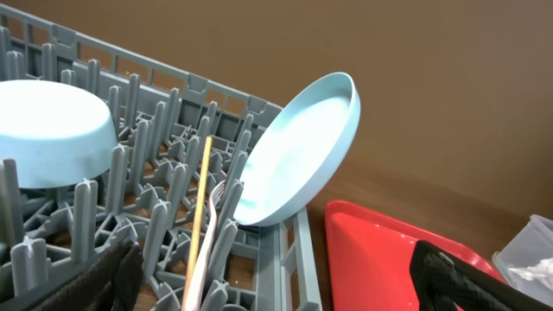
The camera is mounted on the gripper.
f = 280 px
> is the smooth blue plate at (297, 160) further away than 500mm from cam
No.
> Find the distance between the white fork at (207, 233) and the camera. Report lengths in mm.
The depth of the white fork at (207, 233) is 246mm.
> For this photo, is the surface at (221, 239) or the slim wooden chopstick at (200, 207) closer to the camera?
Between the surface at (221, 239) and the slim wooden chopstick at (200, 207), the one closer to the camera is the surface at (221, 239).
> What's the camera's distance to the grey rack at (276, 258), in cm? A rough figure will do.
The camera sees the grey rack at (276, 258) at a depth of 24cm.
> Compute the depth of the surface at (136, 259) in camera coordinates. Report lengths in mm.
The surface at (136, 259) lies at roughly 93mm from the camera.
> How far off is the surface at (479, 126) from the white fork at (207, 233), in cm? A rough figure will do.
Between the white fork at (207, 233) and the surface at (479, 126), the distance is 65cm.
